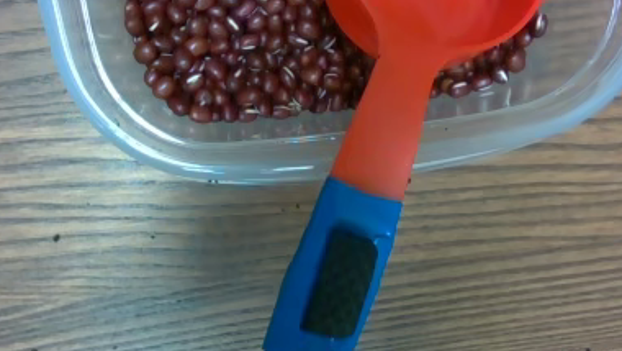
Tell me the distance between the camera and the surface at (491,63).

~18.1 cm

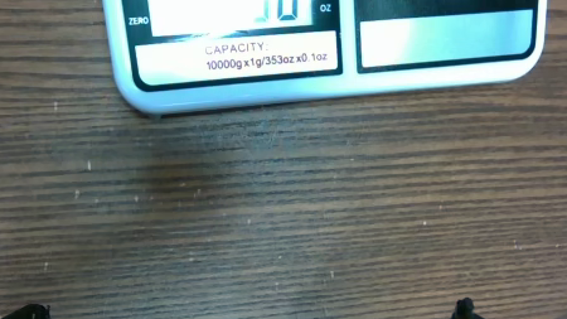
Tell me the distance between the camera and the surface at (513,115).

~17.4 cm

